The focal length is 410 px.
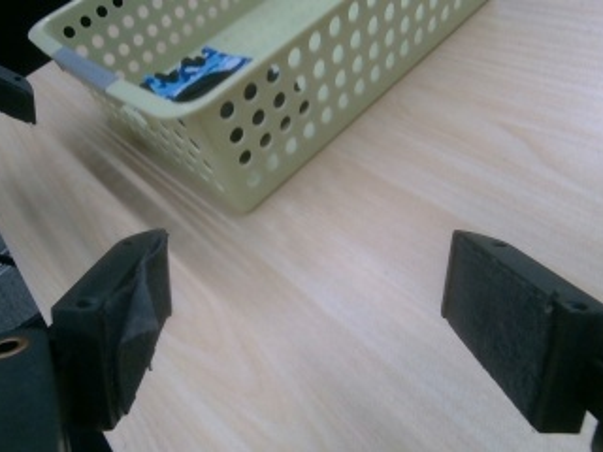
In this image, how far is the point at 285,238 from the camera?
0.738ft

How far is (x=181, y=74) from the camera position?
30.4 cm

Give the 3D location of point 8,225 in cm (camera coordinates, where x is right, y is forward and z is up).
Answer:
(-21.5, 28.3, 0.1)

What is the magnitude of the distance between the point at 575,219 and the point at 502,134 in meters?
0.06

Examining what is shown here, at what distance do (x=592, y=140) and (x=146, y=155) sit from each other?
27.6cm

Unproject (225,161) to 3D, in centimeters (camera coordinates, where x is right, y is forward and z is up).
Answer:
(-3.8, 20.1, 3.2)

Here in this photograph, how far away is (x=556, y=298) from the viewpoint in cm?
7.0

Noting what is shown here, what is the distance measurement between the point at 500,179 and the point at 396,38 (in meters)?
0.11

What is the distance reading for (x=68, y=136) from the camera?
0.34 metres

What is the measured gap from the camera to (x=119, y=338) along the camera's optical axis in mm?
67

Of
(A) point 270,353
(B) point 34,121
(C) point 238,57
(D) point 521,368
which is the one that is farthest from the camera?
(C) point 238,57

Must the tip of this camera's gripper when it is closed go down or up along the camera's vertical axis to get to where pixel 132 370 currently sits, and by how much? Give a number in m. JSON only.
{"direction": "down", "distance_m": 0.020}

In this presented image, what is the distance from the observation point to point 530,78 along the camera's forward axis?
0.26 metres

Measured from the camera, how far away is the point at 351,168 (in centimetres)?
24.5

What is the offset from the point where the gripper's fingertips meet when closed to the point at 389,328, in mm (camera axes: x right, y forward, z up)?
(39, 72, -39)

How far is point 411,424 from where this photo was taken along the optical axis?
0.526 feet

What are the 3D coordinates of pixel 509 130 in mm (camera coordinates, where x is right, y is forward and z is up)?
(116, 238, 53)

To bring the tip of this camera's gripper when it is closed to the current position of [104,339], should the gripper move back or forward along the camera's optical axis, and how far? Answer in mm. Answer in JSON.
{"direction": "back", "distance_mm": 50}

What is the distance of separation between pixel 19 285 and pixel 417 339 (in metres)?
1.31

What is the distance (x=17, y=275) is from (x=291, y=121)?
50.34 inches

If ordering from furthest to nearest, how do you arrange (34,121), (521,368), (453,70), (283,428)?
(453,70)
(34,121)
(283,428)
(521,368)

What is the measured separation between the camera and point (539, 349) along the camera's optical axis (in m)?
0.07

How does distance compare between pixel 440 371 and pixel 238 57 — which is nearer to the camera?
pixel 440 371

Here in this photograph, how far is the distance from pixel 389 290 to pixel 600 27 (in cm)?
23.1

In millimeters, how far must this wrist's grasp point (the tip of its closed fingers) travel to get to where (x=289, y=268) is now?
102

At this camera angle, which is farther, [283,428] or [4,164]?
[4,164]
